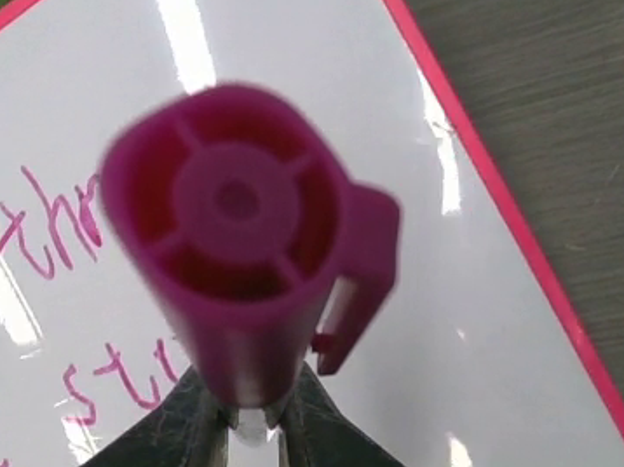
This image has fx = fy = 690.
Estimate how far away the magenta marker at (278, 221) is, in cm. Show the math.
Physical size ≈ 1.9 cm
Endpoints: (156, 294), (350, 180)
Size in the image = √((350 - 156)² + (294 - 180)²) = 225 px
Depth = focal length · physical size / size in the image = 690 · 1.9 / 225 = 5.8 cm
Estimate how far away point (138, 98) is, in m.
0.242
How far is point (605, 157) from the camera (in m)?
0.307
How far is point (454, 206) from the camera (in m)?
0.228
